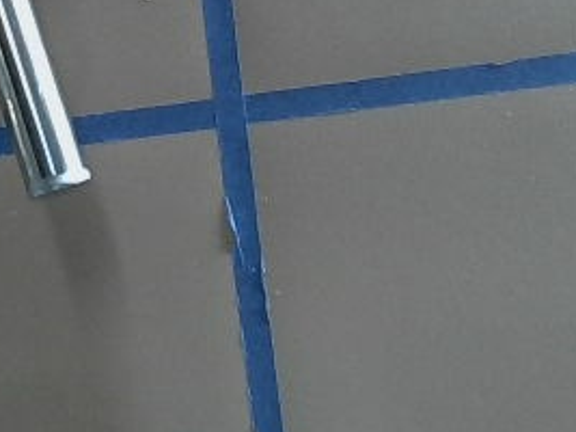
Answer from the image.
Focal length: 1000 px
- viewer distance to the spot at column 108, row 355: 0.337 metres
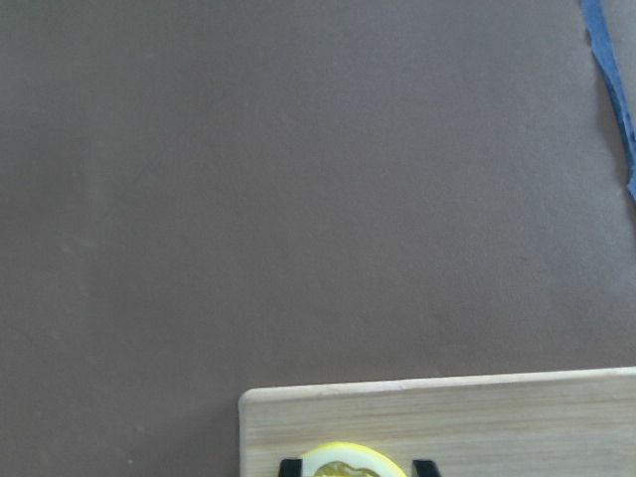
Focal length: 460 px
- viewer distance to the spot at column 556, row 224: 0.207 metres
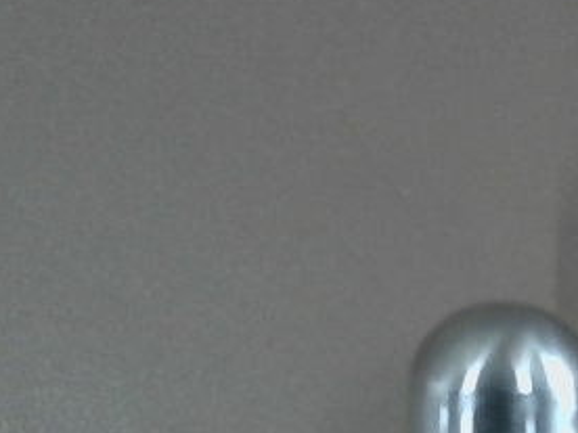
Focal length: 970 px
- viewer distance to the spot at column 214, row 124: 0.155 metres
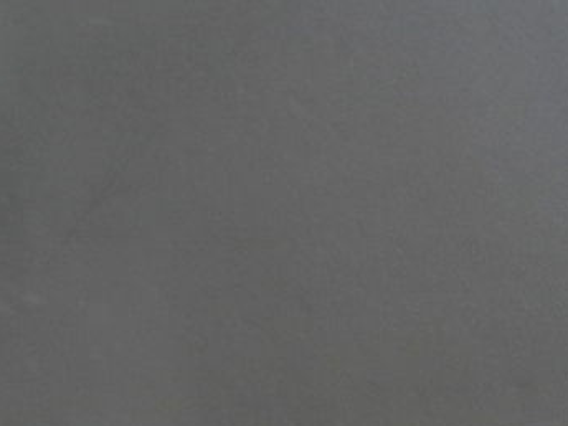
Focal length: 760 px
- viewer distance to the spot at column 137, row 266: 0.266 metres
